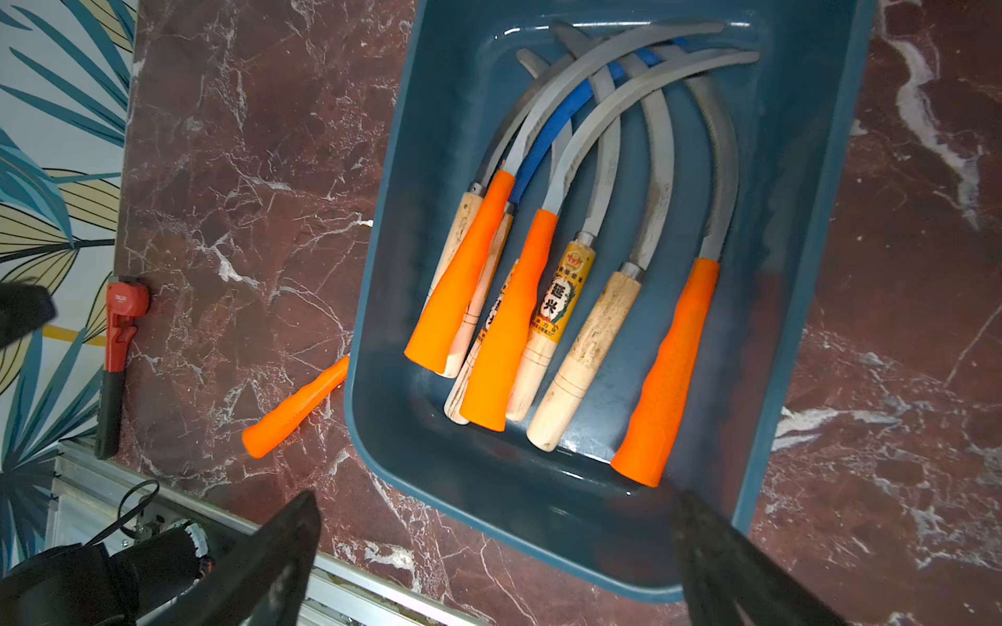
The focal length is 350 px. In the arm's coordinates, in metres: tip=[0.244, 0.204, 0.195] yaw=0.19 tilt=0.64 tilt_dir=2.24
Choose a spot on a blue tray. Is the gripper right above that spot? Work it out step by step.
Blue tray: at (555, 503)
Going straight down, the gripper lands at: (569, 408)
Error right in the picture ≈ -0.010 m
Error up in the picture ≈ -0.059 m
Picture right, in the arm's axes = (cos(yaw), sin(yaw)) = (cos(0.19), sin(0.19)) = (0.982, 0.189)
Picture up, in the arm's axes = (-sin(yaw), cos(yaw)) = (-0.189, 0.982)
Move = error right · picture right + error up · picture up = -0.010 · (0.982, 0.189) + (-0.059) · (-0.189, 0.982) = (0.001, -0.060) m
Target = tip + move = (0.244, 0.204) + (0.001, -0.060) = (0.245, 0.144) m
Distance to move = √(0.001² + (-0.060)²) = 0.060 m
Lined up (within 0.02 m)? 0.060 ≥ 0.02, so no
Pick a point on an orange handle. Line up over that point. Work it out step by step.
Orange handle: at (655, 420)
Going straight down, the gripper lands at: (569, 408)
Error right in the picture ≈ 0.055 m
Error up in the picture ≈ -0.005 m
Picture right, in the arm's axes = (cos(yaw), sin(yaw)) = (cos(0.19), sin(0.19)) = (0.982, 0.189)
Picture up, in the arm's axes = (-sin(yaw), cos(yaw)) = (-0.189, 0.982)
Move = error right · picture right + error up · picture up = 0.055 · (0.982, 0.189) + (-0.005) · (-0.189, 0.982) = (0.055, 0.005) m
Target = tip + move = (0.244, 0.204) + (0.055, 0.005) = (0.299, 0.209) m
Distance to move = √(0.055² + 0.005²) = 0.055 m
Already lined up (within 0.02 m)? 0.055 ≥ 0.02, so no
